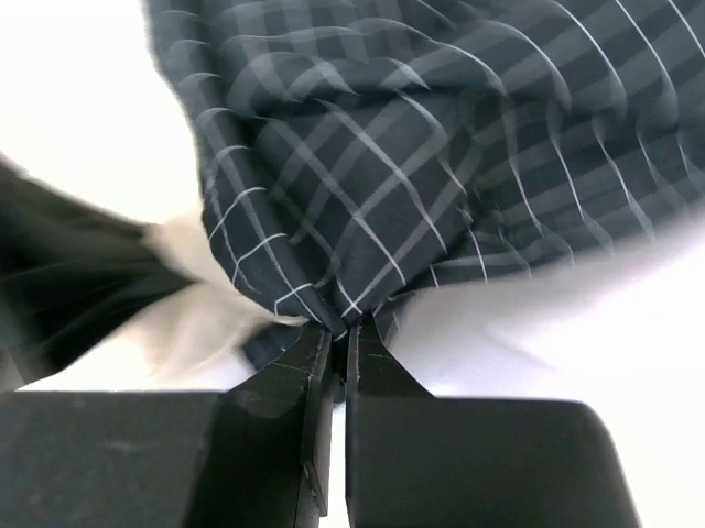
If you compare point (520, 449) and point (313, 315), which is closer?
point (520, 449)

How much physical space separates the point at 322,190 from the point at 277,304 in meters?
0.049

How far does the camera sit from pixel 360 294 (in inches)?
5.45

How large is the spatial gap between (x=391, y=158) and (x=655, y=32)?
0.392 ft

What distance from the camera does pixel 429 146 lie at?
0.530 ft

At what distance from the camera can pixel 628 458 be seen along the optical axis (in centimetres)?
18.9

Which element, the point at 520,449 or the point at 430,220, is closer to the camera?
the point at 520,449

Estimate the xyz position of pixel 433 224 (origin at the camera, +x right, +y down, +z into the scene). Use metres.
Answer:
(0.027, -0.013, 0.160)

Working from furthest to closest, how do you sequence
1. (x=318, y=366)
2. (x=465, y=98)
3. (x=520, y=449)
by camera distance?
(x=465, y=98), (x=318, y=366), (x=520, y=449)

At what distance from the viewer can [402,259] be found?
0.151 metres

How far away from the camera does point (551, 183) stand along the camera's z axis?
187 millimetres

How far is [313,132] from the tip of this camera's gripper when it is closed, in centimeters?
7.5

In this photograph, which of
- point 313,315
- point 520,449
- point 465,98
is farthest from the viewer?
point 465,98

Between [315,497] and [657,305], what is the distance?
0.188 meters

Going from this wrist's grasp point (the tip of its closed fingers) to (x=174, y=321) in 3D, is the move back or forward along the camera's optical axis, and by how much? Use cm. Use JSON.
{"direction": "forward", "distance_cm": 4.8}

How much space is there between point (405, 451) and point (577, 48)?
191 mm

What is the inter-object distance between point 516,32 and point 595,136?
0.055m

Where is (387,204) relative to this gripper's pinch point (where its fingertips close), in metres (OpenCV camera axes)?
(0.016, -0.040, 0.006)

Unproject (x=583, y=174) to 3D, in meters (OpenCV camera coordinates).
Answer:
(0.097, -0.038, 0.186)

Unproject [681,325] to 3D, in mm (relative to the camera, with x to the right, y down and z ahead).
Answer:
(144, 29, 190)

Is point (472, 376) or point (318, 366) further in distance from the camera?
point (472, 376)

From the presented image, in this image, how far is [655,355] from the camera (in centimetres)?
19.2

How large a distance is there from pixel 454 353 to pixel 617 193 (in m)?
0.106

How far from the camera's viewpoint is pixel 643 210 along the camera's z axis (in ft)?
0.598

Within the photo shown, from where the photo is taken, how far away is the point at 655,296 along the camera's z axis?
0.194m

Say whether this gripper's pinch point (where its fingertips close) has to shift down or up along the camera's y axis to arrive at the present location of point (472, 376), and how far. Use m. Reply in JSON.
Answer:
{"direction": "down", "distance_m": 0.039}

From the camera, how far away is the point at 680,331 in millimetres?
190
